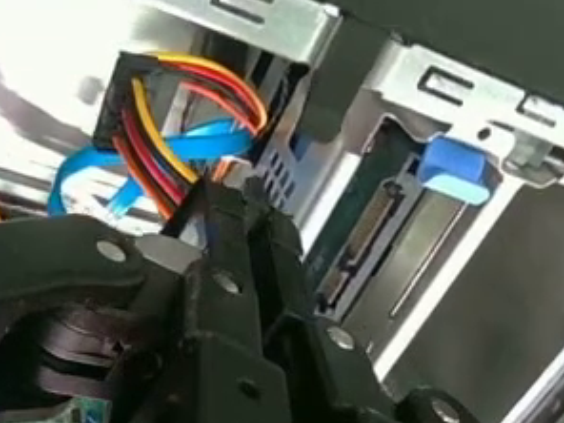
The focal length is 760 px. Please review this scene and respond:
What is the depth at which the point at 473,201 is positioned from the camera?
188mm

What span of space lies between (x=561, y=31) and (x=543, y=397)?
0.109m

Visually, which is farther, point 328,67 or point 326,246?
point 326,246

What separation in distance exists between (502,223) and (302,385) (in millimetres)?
180

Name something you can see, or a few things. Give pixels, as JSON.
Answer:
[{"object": "multicoloured wire", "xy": [155, 136]}]

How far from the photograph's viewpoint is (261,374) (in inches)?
3.70

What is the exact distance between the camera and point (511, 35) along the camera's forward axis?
157 mm

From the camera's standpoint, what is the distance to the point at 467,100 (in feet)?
0.542

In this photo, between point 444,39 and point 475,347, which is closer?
point 444,39

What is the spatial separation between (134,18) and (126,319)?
22.0cm

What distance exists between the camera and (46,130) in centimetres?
32.2

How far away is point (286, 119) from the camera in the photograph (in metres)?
0.235

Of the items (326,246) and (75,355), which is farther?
(326,246)

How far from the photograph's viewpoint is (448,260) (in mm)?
205

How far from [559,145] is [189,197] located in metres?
0.083

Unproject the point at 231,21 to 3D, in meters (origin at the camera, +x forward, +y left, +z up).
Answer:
(0.144, 0.010, 0.035)

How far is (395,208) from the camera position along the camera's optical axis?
0.637ft

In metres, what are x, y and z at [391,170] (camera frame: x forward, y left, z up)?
(0.192, -0.026, 0.010)
